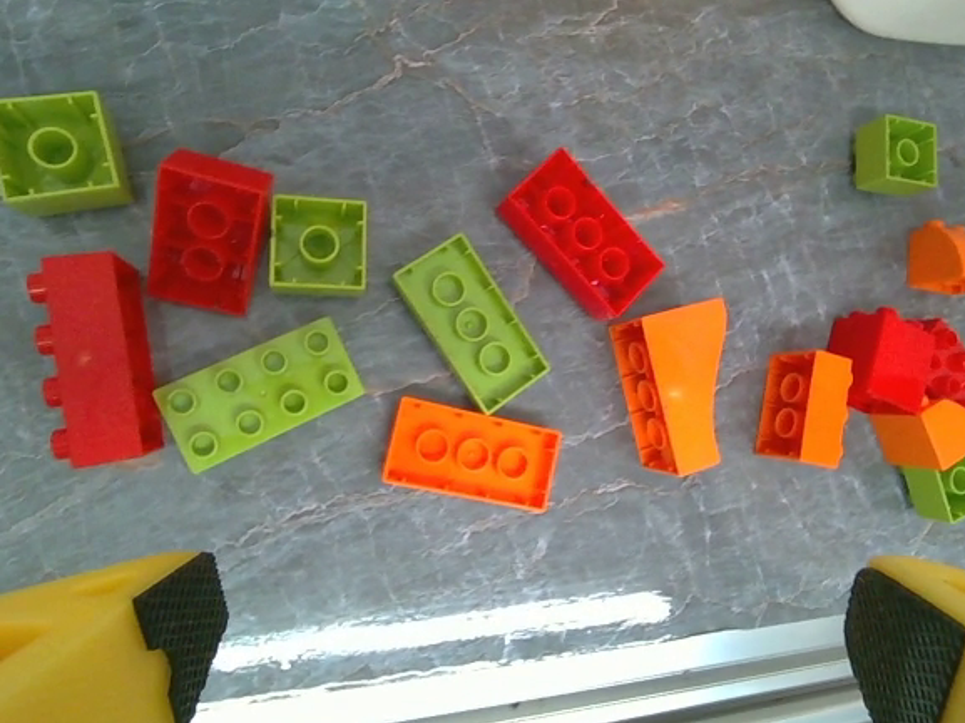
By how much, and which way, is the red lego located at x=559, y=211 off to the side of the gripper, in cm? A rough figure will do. Right: 1 centimetre
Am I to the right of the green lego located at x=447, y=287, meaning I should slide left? Yes
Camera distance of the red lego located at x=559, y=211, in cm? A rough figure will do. 26 centimetres
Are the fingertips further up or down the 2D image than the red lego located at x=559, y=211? Down
